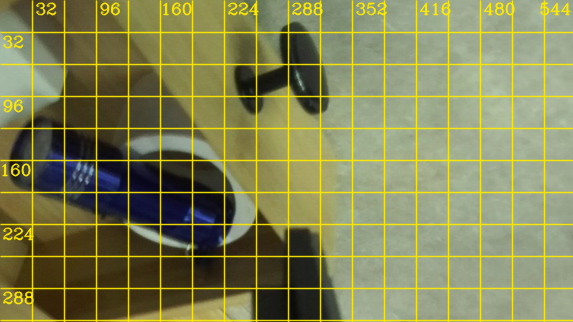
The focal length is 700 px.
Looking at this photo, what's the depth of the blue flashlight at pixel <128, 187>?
About 238 mm.

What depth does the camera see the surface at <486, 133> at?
About 302 mm.

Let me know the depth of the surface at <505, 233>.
About 345 mm.

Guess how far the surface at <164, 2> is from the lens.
About 203 mm.

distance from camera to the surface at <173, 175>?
About 262 mm.

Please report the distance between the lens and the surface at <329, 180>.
About 294 mm.

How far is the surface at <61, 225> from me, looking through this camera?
About 354 mm.

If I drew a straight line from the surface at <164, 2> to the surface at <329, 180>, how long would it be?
About 118 mm.

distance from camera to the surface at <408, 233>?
About 353 mm.

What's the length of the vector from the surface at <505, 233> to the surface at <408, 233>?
About 45 mm.

